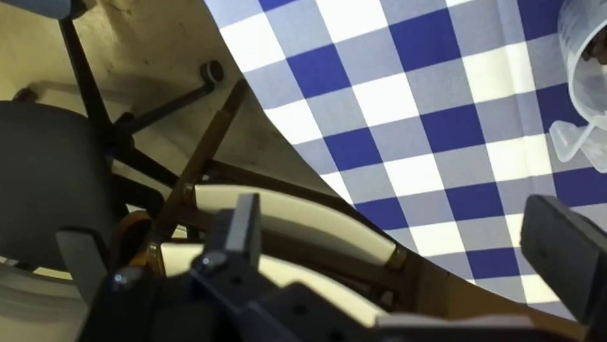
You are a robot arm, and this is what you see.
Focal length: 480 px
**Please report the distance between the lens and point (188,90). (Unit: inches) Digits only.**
57.0

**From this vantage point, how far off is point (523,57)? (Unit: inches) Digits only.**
13.9

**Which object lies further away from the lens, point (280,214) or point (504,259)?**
point (280,214)

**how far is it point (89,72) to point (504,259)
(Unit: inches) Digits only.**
48.0

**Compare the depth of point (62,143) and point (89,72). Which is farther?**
point (89,72)

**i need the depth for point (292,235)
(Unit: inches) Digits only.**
40.7

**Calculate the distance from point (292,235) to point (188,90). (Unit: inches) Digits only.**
25.6

